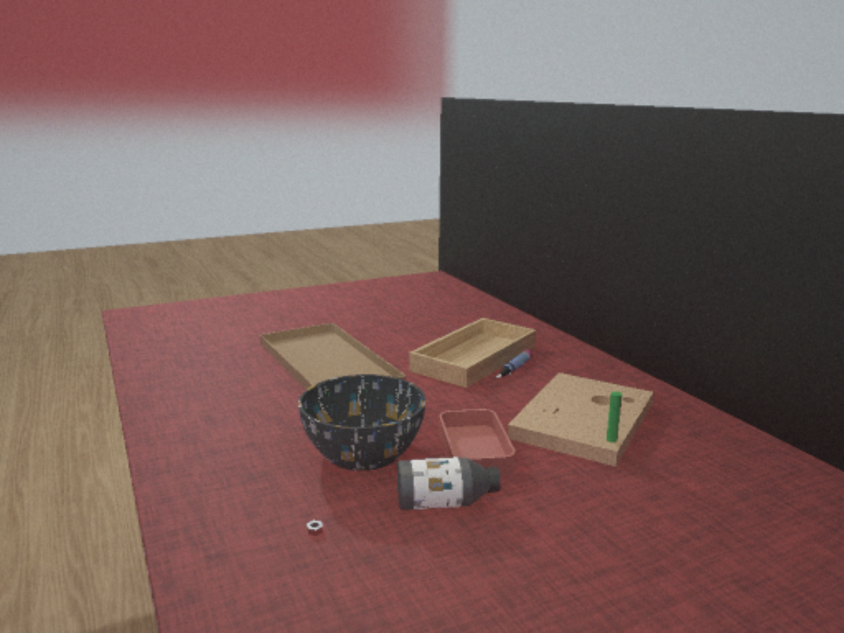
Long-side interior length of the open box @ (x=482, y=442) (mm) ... 135 millimeters
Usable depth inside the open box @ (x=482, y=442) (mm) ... 25 millimeters
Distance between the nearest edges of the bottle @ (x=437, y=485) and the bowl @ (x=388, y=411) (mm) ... 38 millimeters
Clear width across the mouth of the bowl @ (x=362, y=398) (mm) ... 163 millimeters
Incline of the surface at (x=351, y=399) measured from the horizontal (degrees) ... 70 degrees
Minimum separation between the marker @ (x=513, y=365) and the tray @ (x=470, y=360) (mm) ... 10 millimeters
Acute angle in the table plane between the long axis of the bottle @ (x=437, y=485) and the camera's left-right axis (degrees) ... 7 degrees
